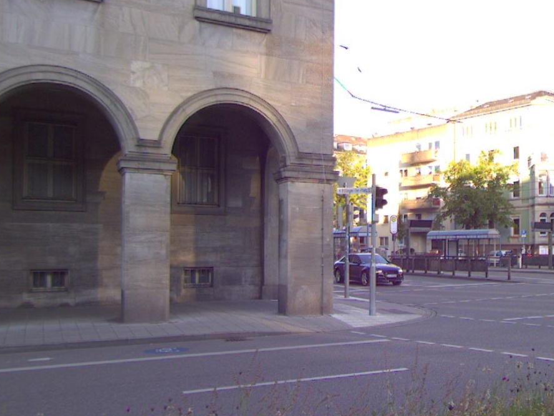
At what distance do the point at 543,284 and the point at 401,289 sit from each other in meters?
5.83

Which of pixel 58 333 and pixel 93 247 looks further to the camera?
pixel 93 247

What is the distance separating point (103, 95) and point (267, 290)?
711cm

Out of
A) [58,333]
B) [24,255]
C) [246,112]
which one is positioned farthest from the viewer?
[24,255]

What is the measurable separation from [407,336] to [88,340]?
18.8 feet

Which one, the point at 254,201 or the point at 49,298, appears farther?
the point at 254,201

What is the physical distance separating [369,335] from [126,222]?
225 inches

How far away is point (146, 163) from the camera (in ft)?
45.6

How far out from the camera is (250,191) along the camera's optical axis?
60.2ft

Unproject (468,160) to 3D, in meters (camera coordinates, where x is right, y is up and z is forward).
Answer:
(19.25, 4.62, 59.90)

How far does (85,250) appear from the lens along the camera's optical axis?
16.8m

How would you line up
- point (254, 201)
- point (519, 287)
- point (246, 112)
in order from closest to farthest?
point (246, 112) → point (254, 201) → point (519, 287)

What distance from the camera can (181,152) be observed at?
18049 millimetres

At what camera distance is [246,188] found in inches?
721

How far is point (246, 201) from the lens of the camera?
18.3 meters

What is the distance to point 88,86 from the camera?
13641 millimetres

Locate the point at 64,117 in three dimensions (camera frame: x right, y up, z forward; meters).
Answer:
(-5.22, 2.17, 16.95)

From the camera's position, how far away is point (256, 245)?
18.3 meters

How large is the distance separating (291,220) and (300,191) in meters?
0.72

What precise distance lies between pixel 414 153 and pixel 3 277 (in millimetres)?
61664

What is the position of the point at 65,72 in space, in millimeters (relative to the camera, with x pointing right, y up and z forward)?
(-4154, 2604, 13550)

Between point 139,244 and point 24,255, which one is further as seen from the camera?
point 24,255

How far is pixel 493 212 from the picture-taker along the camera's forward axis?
60806 mm
